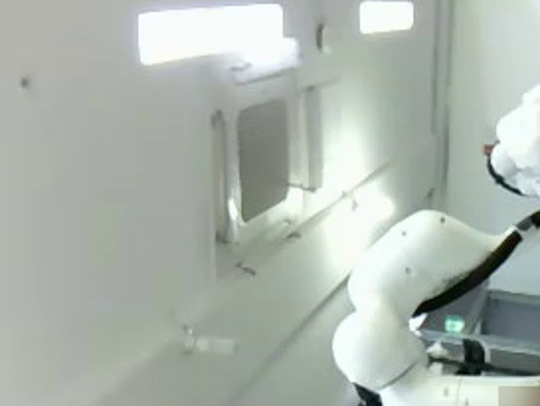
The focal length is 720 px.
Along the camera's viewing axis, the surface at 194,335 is 2.80 m out.
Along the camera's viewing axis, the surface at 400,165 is 4.98 m out.
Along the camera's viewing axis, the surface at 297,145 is 3.61 m out.
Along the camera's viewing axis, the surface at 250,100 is 3.19 m out.
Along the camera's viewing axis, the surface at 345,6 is 3.98 m out.
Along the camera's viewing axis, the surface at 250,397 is 3.33 m out.
